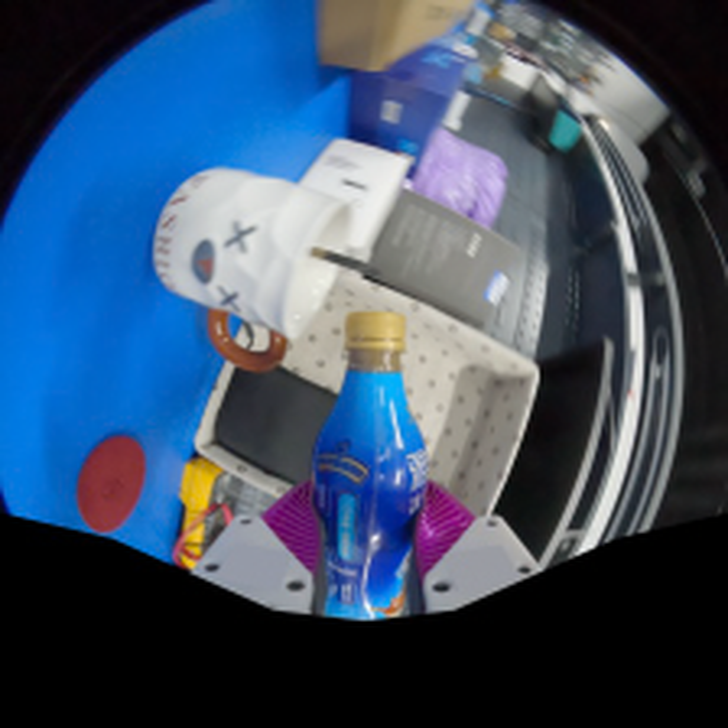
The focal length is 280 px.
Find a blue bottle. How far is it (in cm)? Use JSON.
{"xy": [368, 459], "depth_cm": 9.6}
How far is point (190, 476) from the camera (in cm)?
24.4
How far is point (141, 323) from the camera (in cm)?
13.0
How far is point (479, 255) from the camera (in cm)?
35.7
